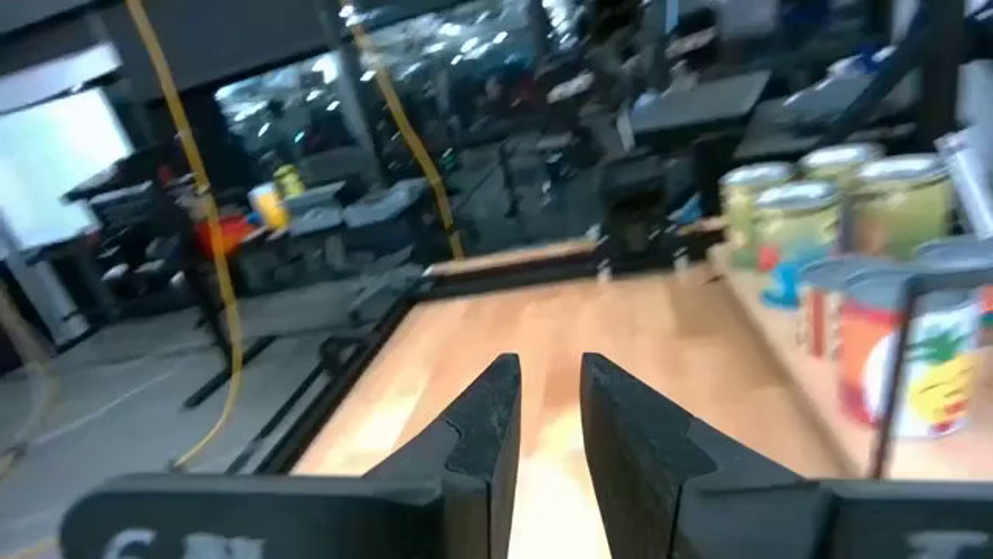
<question>Figure out the distance from the fingertips to the pineapple can located at [942, 343]. (Unit: cm) Roughly is fine.</question>
<answer>28cm</answer>
